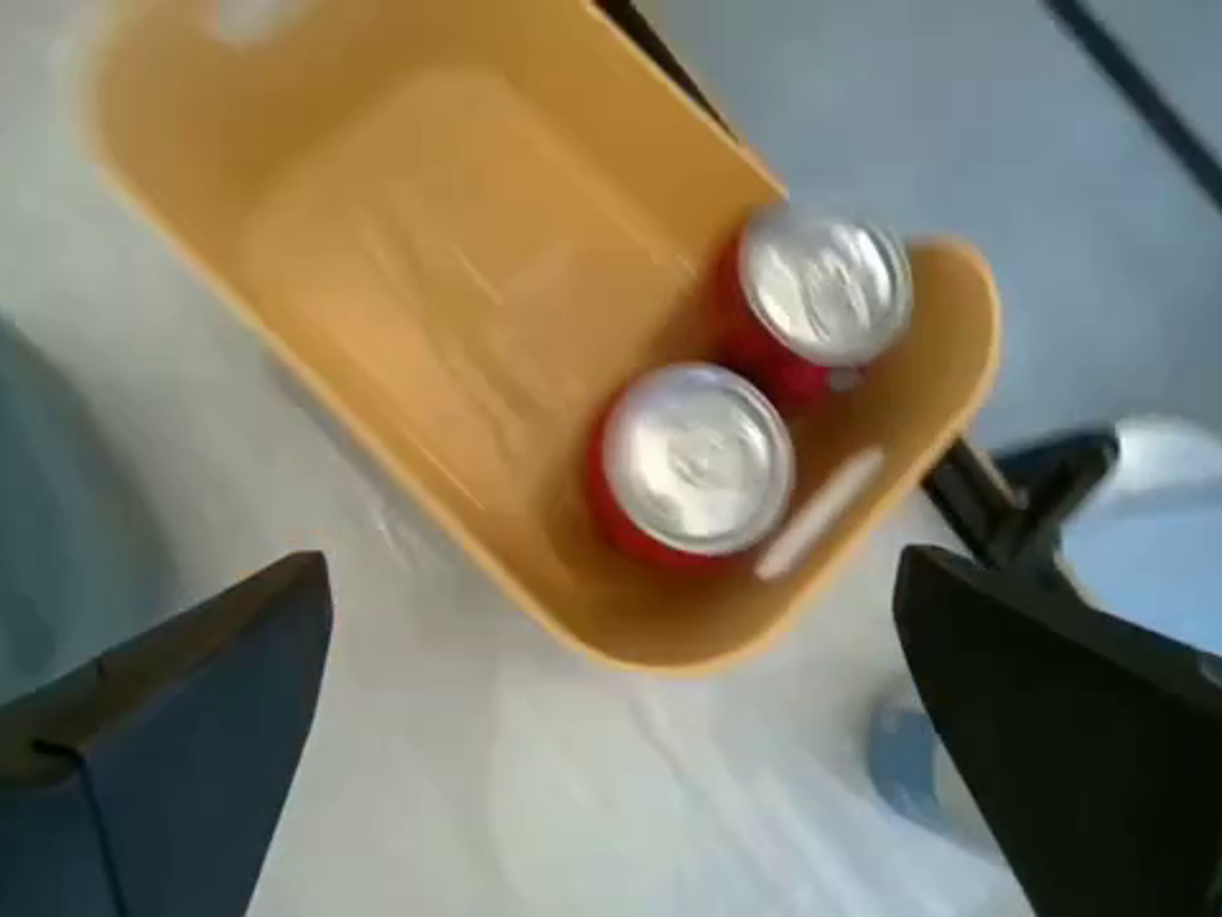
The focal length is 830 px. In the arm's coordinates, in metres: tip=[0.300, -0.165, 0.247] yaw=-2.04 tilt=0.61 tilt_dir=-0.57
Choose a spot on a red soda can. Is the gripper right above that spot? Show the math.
Red soda can: pixel (688, 444)
Going straight down, the gripper lands at: (545, 634)
Gap right in the image: about 0.042 m
Gap up in the image: about 0.055 m
Image right, in the arm's axes = (cos(yaw), sin(yaw)) = (cos(-2.04), sin(-2.04)) = (-0.452, -0.892)
Image up, in the arm's axes = (-sin(yaw), cos(yaw)) = (0.892, -0.452)
Move = gap right * image right + gap up * image up = 0.042 * (-0.452, -0.892) + 0.055 * (0.892, -0.452) = (0.030, -0.062) m
Goal = tip + move = (0.300, -0.165) + (0.030, -0.062) = (0.330, -0.227) m
Distance to move = sqrt(0.030^2 + (-0.062)^2) = 0.069 m
Lined up (within 0.02 m)? 0.069 >= 0.02, so no
